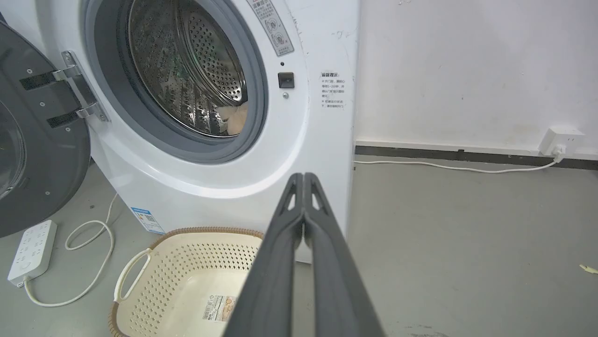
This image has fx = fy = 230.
Of the washing machine @ x=318, y=141 and the cream basket @ x=187, y=272, which one is farther from the camera?
1: the washing machine
2: the cream basket
2

So how far away from us is the toy @ x=235, y=119 in this picture?
1: 99.1 cm
2: 58.4 cm
3: 168.1 cm
2

At what distance from the camera does pixel x=451, y=146 appear?
1: 57.5 cm
2: 84.4 cm
3: 39.1 cm
4: 26.6 cm
2

Would you say pixel x=415, y=189 sits under 99 cm away from the camera?
1: Yes
2: No
1

